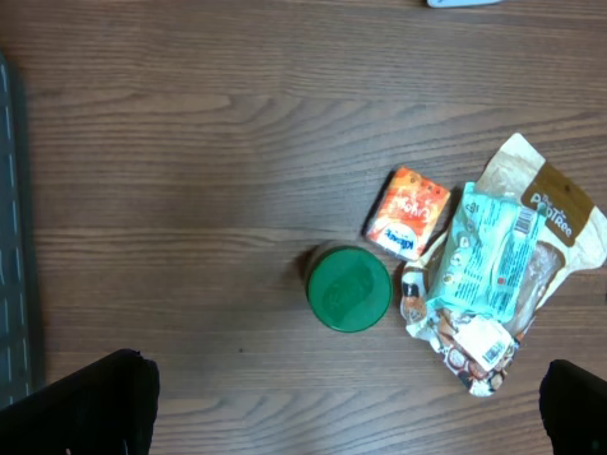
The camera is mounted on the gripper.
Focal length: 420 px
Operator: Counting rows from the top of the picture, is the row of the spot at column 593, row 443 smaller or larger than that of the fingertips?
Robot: larger
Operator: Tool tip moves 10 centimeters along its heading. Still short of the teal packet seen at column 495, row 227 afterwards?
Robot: yes
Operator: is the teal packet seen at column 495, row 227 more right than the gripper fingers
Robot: yes
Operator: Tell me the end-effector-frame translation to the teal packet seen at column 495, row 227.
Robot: right 13.5 centimeters; down 8.9 centimeters; forward 26.6 centimeters
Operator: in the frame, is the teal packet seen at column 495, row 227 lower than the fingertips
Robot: no
